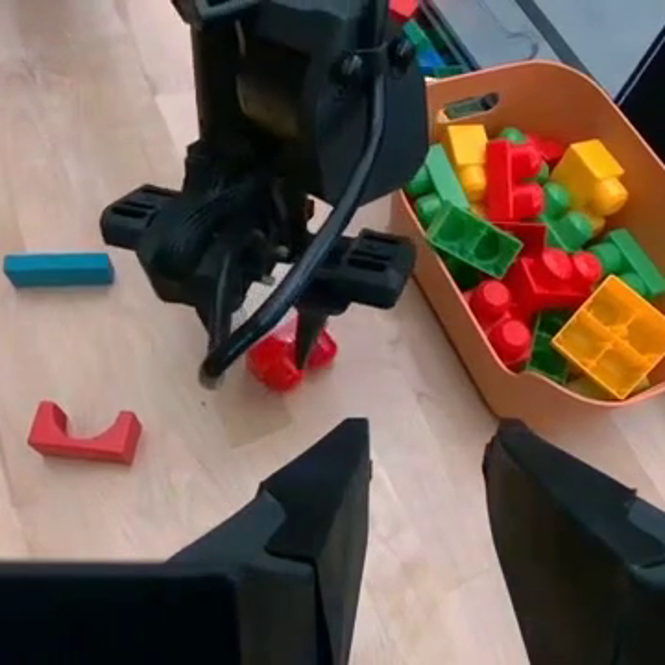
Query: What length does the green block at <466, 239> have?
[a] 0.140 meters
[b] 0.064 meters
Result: b
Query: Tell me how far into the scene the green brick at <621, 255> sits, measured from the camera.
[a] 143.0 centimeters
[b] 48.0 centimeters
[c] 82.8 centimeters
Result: b
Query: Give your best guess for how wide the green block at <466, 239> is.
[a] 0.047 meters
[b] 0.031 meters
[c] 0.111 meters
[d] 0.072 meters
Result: b
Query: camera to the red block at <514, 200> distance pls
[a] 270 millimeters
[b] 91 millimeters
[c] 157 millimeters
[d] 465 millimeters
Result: d
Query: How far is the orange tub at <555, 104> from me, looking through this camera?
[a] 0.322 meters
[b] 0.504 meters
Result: b
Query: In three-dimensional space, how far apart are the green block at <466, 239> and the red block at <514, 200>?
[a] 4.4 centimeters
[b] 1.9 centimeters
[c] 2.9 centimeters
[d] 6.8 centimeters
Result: d
